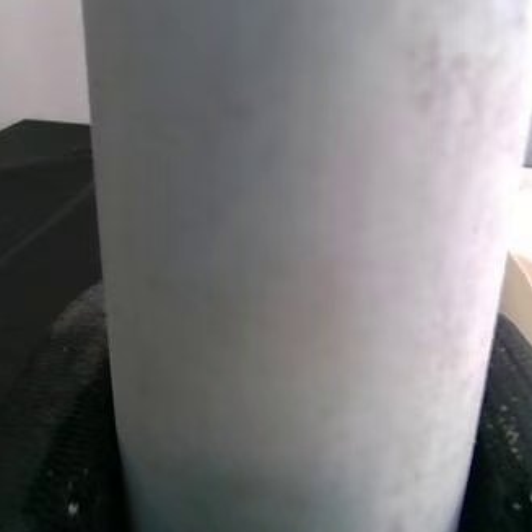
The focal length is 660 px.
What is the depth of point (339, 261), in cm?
5.1
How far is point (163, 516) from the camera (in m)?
0.06
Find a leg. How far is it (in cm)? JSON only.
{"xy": [306, 217], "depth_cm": 5.0}
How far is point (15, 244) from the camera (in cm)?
53.7
